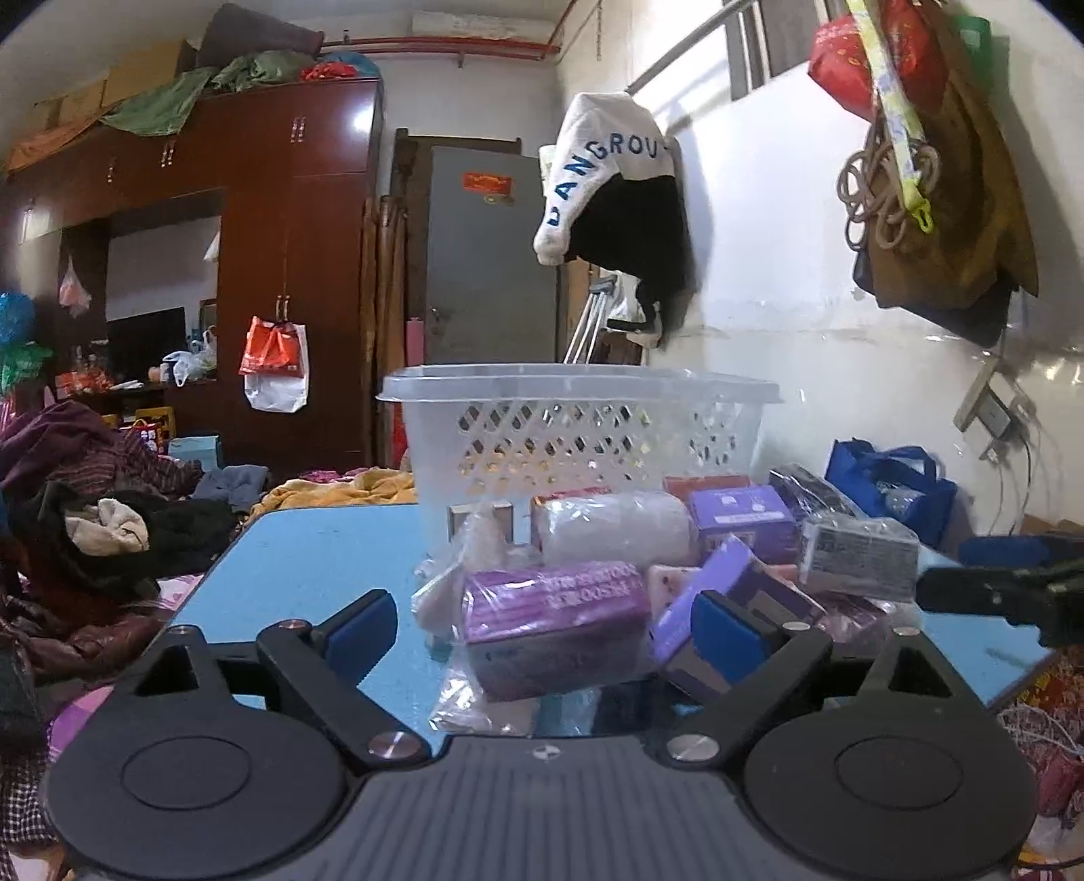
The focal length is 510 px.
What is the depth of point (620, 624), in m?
0.155
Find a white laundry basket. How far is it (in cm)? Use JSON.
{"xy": [513, 432], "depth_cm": 31.4}
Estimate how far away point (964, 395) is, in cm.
58.6
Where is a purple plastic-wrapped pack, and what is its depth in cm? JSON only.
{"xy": [547, 631], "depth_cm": 15.3}
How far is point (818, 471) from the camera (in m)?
0.959
